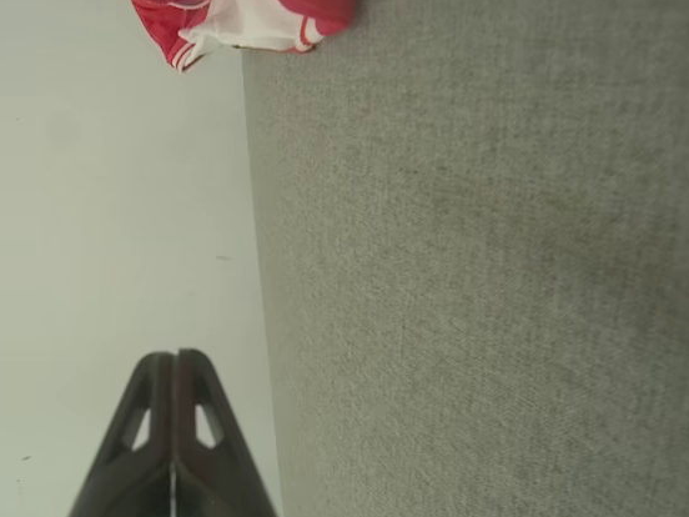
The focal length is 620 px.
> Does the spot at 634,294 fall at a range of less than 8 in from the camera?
yes
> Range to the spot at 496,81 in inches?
The depth is 6.0 in.
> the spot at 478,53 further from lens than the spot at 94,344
no
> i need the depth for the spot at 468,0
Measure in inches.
The spot at 468,0 sits about 6.2 in away.
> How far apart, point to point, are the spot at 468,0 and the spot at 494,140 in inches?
Best guess: 1.3 in.
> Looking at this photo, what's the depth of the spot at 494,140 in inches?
Looks like 6.0 in.
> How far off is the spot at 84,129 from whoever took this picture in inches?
Somewhere near 19.8 in.
